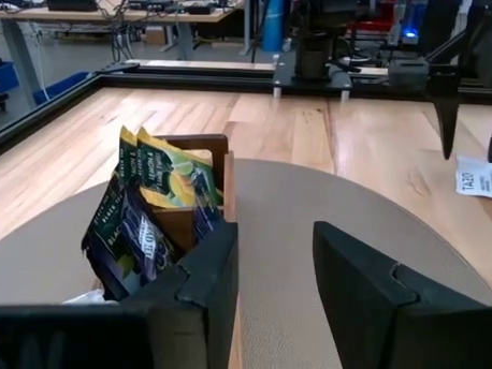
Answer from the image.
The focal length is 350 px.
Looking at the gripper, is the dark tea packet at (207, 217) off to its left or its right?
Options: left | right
left
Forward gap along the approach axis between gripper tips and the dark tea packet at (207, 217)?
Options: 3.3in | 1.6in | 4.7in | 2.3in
4.7in
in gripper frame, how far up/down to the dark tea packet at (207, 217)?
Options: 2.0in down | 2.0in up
2.0in down
